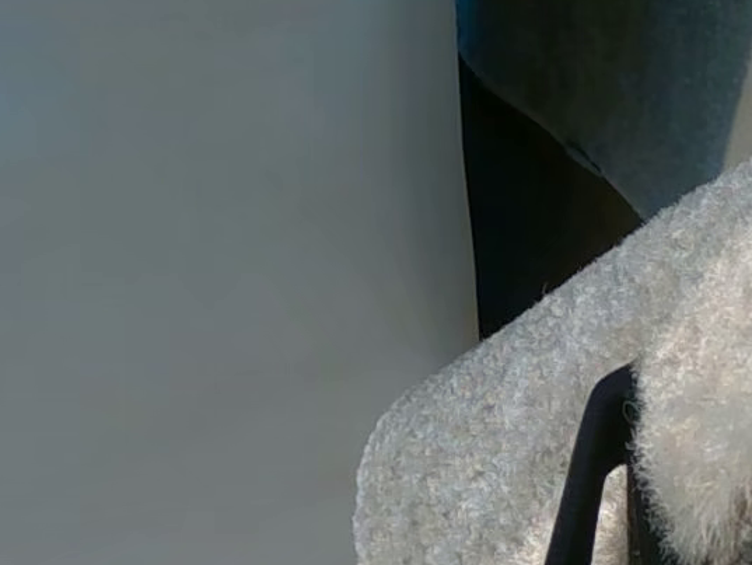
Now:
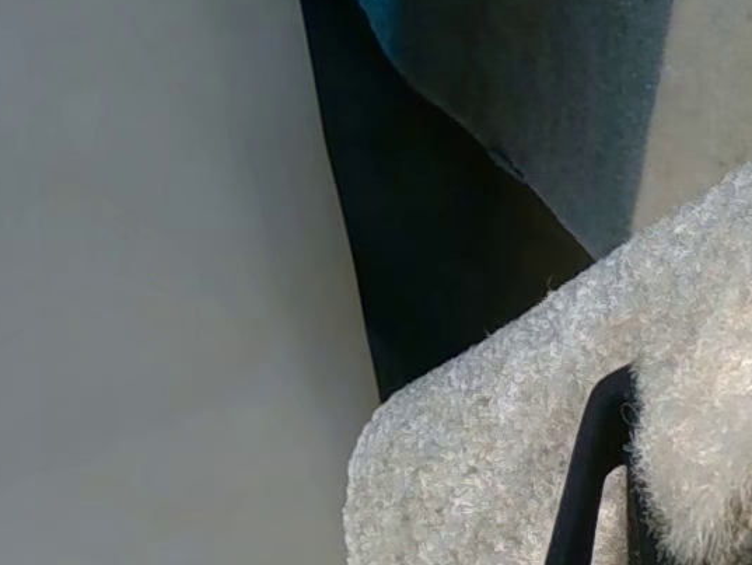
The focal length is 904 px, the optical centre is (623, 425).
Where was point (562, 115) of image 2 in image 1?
[644, 109]
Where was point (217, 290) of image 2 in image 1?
[367, 275]
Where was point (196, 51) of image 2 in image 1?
[373, 58]
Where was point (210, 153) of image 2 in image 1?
[375, 149]
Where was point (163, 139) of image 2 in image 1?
[338, 137]
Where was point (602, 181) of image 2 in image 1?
[683, 171]
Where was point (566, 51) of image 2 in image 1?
[651, 48]
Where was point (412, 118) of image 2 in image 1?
[485, 117]
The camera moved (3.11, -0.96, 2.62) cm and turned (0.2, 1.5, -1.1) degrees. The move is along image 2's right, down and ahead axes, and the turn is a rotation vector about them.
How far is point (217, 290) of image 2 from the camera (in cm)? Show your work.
Match in image 1: (367, 275)
Lens distortion: small
Without the rotation = (367, 275) rotated by (-0.2, -1.5, 1.1) degrees = (344, 272)
Parallax in x = 344 - 217 = 127 px
Pixels from centre = 344 - 623 = -279 px
Depth = (focal length · move right - pixels from centre · move ahead) / parallax = (904 · 3.11 - (-279) · 2.62) / 127 = (2811.44 - (-730.98)) / 127 = 3542.42 / 127 = 27.9 cm
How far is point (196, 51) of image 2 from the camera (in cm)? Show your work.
Match in image 1: (373, 58)
Lens distortion: small
Without the rotation = (373, 58) rotated by (-0.2, -1.5, 1.1) degrees = (355, 54)
Parallax in x = 355 - 196 = 159 px
Pixels from centre = 355 - 623 = -268 px
Depth = (focal length · move right - pixels from centre · move ahead) / parallax = (904 · 3.11 - (-268) · 2.62) / 159 = (2811.44 - (-702.16)) / 159 = 3513.6 / 159 = 22.1 cm
